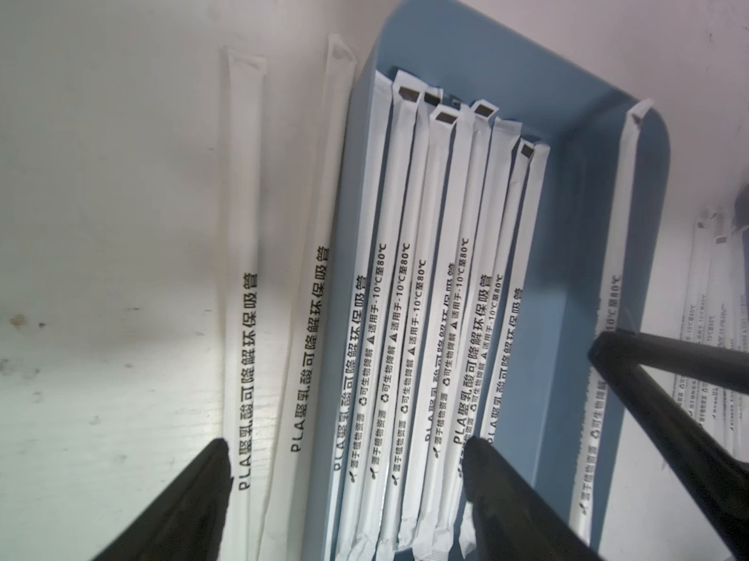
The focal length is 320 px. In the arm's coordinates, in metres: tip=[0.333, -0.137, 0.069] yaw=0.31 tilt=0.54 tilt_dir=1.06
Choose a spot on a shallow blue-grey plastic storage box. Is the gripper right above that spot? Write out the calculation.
Shallow blue-grey plastic storage box: pixel (440, 41)
Spot straight below the gripper: (306, 376)
Error right in the image ~ 0.052 m
Error up in the image ~ 0.137 m
Image right, in the arm's axes = (cos(yaw), sin(yaw)) = (cos(0.31), sin(0.31)) = (0.952, 0.305)
Image up, in the arm's axes = (-sin(yaw), cos(yaw)) = (-0.305, 0.952)
Move = error right * image right + error up * image up = 0.052 * (0.952, 0.305) + 0.137 * (-0.305, 0.952) = (0.008, 0.146) m
Target = tip + move = (0.333, -0.137) + (0.008, 0.146) = (0.341, 0.009) m
Distance to move = sqrt(0.008**2 + 0.146**2) = 0.146 m
Lined up (within 0.02 m)? 0.146 >= 0.02, so no
